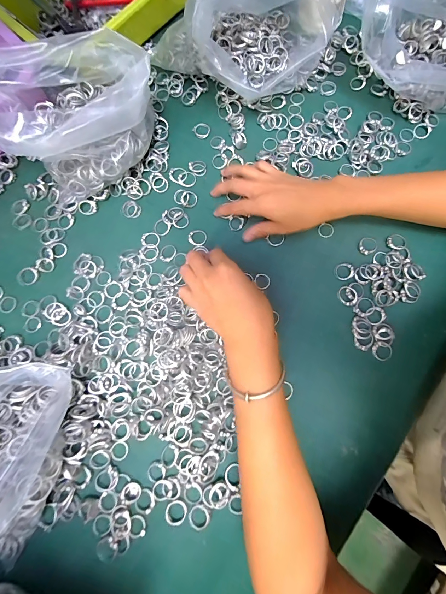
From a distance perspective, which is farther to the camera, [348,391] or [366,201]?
[348,391]

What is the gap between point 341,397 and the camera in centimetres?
33.9

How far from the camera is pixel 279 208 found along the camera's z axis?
0.971ft

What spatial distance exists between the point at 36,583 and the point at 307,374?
0.34 metres

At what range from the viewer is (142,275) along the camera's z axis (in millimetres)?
375

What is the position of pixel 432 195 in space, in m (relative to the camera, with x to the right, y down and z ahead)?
(0.221, -0.107, 0.254)

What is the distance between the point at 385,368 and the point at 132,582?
1.115 ft

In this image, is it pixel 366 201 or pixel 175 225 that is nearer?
pixel 366 201

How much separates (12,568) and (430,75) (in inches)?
27.20

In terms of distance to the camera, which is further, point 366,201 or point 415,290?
point 415,290

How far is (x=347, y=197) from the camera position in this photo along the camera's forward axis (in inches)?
10.73

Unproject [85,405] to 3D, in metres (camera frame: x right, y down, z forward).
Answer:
(-0.144, 0.110, 0.369)

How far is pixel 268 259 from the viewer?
350mm

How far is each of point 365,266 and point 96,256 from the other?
0.34m

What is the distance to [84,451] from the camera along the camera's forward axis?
0.37 metres

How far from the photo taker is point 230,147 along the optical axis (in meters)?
0.36

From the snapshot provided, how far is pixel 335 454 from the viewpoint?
333mm

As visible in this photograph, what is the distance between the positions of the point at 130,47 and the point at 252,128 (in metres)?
0.17

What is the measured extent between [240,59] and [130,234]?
271 mm

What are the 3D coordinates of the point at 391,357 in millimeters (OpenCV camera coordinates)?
(198, 66, 323)

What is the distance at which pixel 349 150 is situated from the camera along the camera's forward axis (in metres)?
0.33
